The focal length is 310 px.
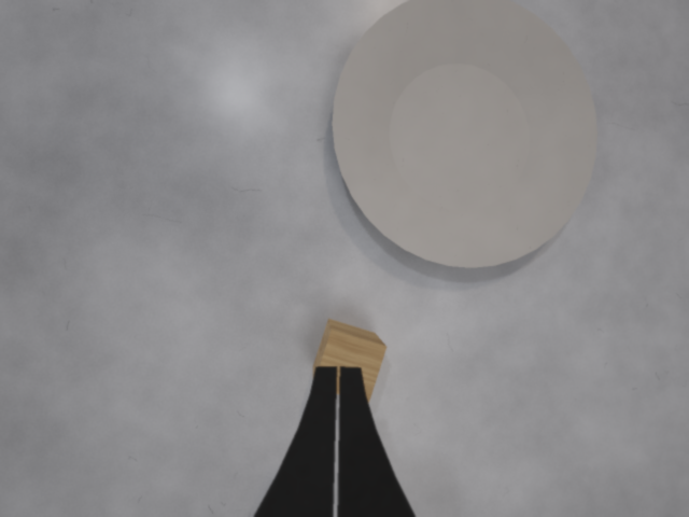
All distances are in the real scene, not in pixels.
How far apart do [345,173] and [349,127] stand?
27 mm

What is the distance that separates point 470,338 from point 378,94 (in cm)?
16.0

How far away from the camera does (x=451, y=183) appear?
191mm

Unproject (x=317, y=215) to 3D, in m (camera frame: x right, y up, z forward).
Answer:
(-0.017, 0.026, 0.186)

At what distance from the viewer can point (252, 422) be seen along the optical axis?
0.182 meters

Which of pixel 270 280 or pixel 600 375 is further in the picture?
pixel 600 375

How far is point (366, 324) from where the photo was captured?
0.621 feet

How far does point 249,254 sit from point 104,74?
0.129m

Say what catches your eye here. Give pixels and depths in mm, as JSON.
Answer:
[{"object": "block", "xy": [351, 351], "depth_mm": 158}, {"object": "plate", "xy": [464, 130], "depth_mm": 192}]

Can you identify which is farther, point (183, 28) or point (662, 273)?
point (662, 273)

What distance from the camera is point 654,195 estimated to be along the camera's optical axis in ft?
0.689

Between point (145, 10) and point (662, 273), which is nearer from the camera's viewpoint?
point (145, 10)

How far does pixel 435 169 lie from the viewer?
19.0 centimetres

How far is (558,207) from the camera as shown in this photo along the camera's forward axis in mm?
187

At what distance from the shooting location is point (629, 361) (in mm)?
208

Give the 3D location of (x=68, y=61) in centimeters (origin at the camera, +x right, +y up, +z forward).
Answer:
(-15.5, 11.0, 17.2)

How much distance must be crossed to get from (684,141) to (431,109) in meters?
0.183

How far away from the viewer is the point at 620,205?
0.680ft
